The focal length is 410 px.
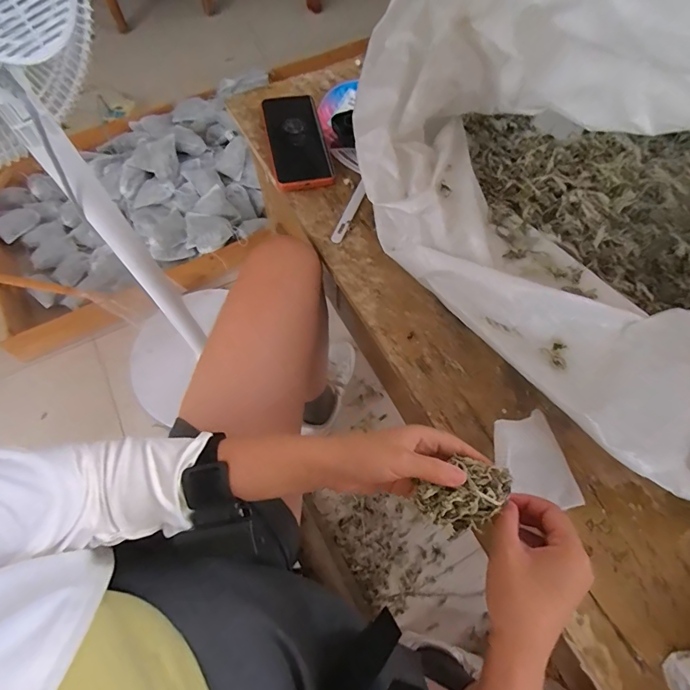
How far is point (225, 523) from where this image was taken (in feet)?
1.08

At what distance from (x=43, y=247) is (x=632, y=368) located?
4.402 feet

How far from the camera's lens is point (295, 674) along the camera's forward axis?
0.32 m

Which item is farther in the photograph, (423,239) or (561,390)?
(423,239)

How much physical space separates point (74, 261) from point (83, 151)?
0.40 meters

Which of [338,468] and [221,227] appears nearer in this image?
[338,468]

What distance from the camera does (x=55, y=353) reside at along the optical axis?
0.99 m

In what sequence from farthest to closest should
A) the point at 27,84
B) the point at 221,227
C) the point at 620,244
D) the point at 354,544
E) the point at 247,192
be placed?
1. the point at 247,192
2. the point at 221,227
3. the point at 354,544
4. the point at 620,244
5. the point at 27,84

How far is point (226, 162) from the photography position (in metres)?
1.06

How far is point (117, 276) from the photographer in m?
1.01

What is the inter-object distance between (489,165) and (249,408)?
1.476 ft

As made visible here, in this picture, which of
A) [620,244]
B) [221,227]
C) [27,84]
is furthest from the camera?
[221,227]

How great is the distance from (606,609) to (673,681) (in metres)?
0.06

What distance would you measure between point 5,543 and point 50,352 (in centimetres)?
90.8

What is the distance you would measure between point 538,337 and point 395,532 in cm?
55.6

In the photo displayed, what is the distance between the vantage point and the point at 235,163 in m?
1.06

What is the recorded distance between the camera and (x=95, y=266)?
1.01m

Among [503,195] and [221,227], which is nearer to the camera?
[503,195]

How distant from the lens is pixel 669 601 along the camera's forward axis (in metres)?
0.36

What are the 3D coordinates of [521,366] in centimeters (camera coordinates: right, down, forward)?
(18.0, 2.2, 41.5)

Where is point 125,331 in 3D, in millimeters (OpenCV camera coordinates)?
(-541, -32, 1008)

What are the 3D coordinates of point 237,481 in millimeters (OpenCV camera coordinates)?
(-86, 109, 326)

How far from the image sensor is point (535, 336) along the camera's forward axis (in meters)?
0.41
